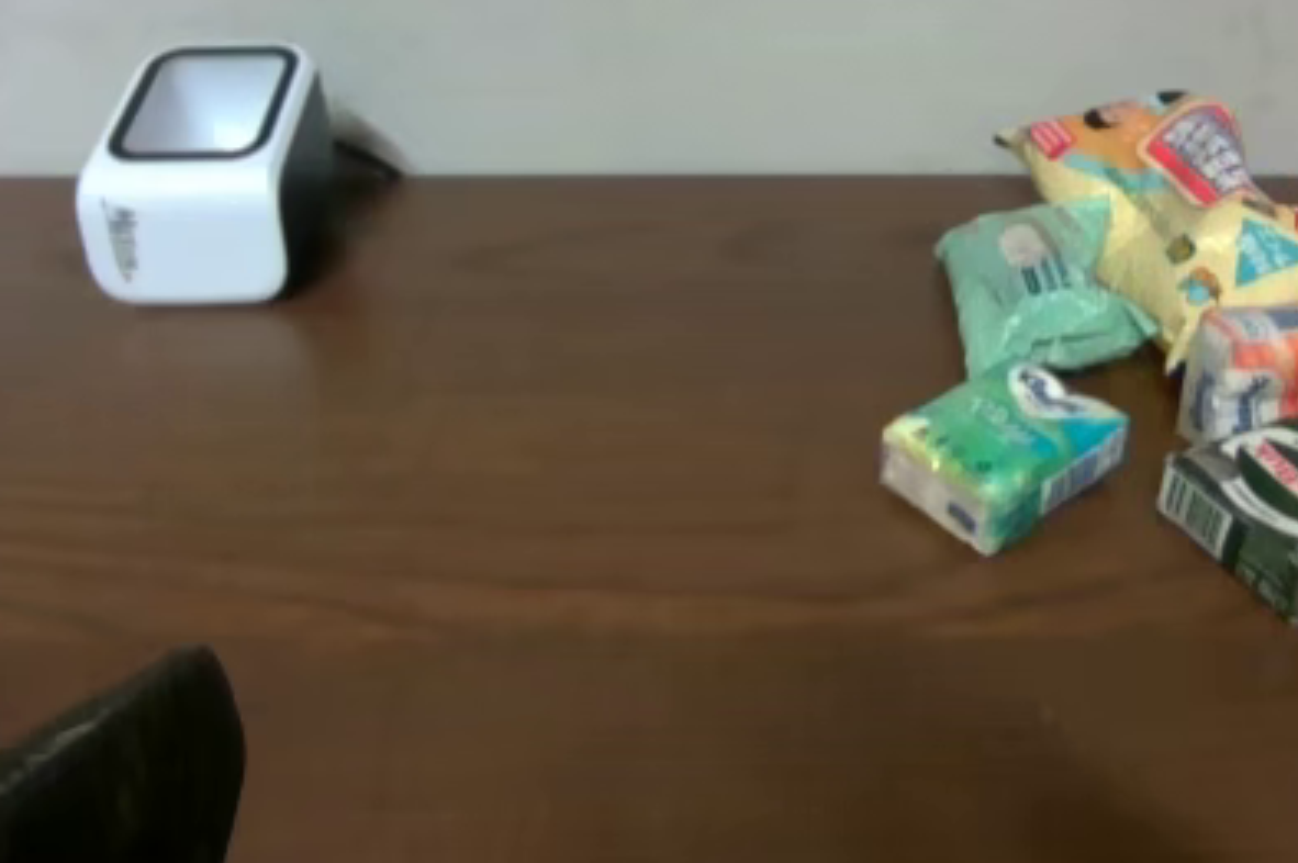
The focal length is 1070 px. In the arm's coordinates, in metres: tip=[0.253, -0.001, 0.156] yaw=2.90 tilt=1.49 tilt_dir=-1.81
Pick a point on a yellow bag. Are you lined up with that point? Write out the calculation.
Yellow bag: at (1197, 192)
Going straight down, the gripper lands: below the image
Gap right in the image: about 0.191 m
Gap up in the image: about 0.375 m
Image right, in the arm's axes = (cos(yaw), sin(yaw)) = (cos(2.90), sin(2.90)) = (-0.971, 0.239)
Image up, in the arm's axes = (-sin(yaw), cos(yaw)) = (-0.239, -0.971)
Move = gap right * image right + gap up * image up = 0.191 * (-0.971, 0.239) + 0.375 * (-0.239, -0.971) = (-0.275, -0.318) m
New position = tip + move = (0.253, -0.001) + (-0.275, -0.318) = (-0.022, -0.319) m
Distance to move = sqrt((-0.275)^2 + (-0.318)^2) = 0.420 m
Lined up (within 0.02 m)? 0.420 >= 0.02, so no
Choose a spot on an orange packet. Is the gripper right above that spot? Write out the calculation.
Orange packet: at (1289, 367)
Going straight down, the gripper lands: below the image
Gap right in the image: about 0.184 m
Gap up in the image: about 0.253 m
Image right, in the arm's axes = (cos(yaw), sin(yaw)) = (cos(2.90), sin(2.90)) = (-0.971, 0.239)
Image up, in the arm's axes = (-sin(yaw), cos(yaw)) = (-0.239, -0.971)
Move = gap right * image right + gap up * image up = 0.184 * (-0.971, 0.239) + 0.253 * (-0.239, -0.971) = (-0.239, -0.202) m
New position = tip + move = (0.253, -0.001) + (-0.239, -0.202) = (0.014, -0.203) m
Distance to move = sqrt((-0.239)^2 + (-0.202)^2) = 0.313 m
Lined up (within 0.02 m)? 0.313 >= 0.02, so no
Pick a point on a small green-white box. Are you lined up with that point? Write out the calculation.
Small green-white box: at (1006, 459)
Going straight down, the gripper lands: below the image
Gap right in the image: about 0.079 m
Gap up in the image: about 0.217 m
Image right, in the arm's axes = (cos(yaw), sin(yaw)) = (cos(2.90), sin(2.90)) = (-0.971, 0.239)
Image up, in the arm's axes = (-sin(yaw), cos(yaw)) = (-0.239, -0.971)
Move = gap right * image right + gap up * image up = 0.079 * (-0.971, 0.239) + 0.217 * (-0.239, -0.971) = (-0.129, -0.192) m
New position = tip + move = (0.253, -0.001) + (-0.129, -0.192) = (0.124, -0.193) m
Distance to move = sqrt((-0.129)^2 + (-0.192)^2) = 0.231 m
Lined up (within 0.02 m)? 0.231 >= 0.02, so no
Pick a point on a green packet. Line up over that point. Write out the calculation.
Green packet: at (1032, 271)
Going straight down, the gripper lands: below the image
Gap right in the image: about 0.112 m
Gap up in the image: about 0.336 m
Image right, in the arm's axes = (cos(yaw), sin(yaw)) = (cos(2.90), sin(2.90)) = (-0.971, 0.239)
Image up, in the arm's axes = (-sin(yaw), cos(yaw)) = (-0.239, -0.971)
Move = gap right * image right + gap up * image up = 0.112 * (-0.971, 0.239) + 0.336 * (-0.239, -0.971) = (-0.189, -0.299) m
New position = tip + move = (0.253, -0.001) + (-0.189, -0.299) = (0.064, -0.300) m
Distance to move = sqrt((-0.189)^2 + (-0.299)^2) = 0.354 m
Lined up already (within 0.02 m)? 0.354 >= 0.02, so no
